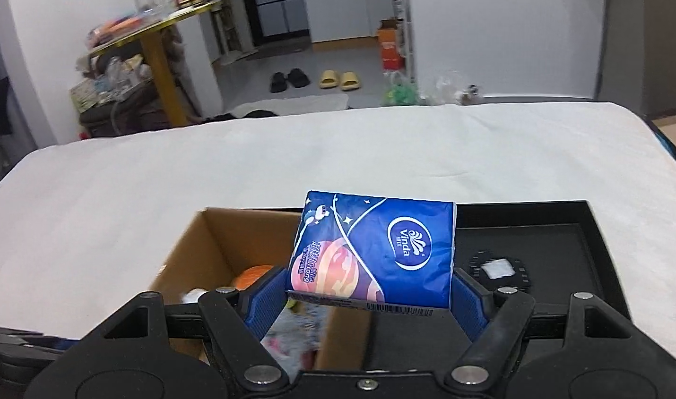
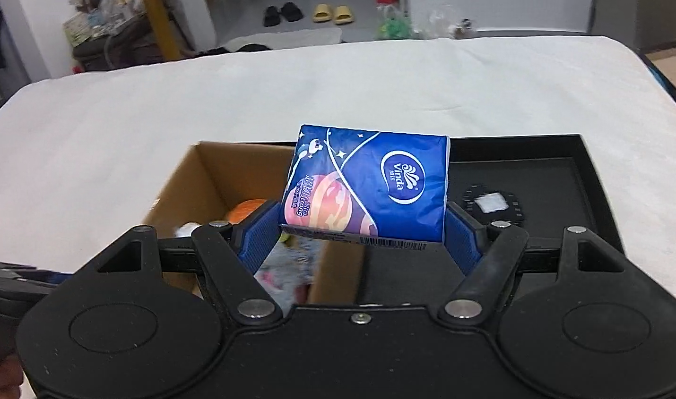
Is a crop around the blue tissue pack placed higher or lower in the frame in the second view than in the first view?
higher
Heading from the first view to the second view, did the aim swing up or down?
down
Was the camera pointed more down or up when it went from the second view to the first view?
up
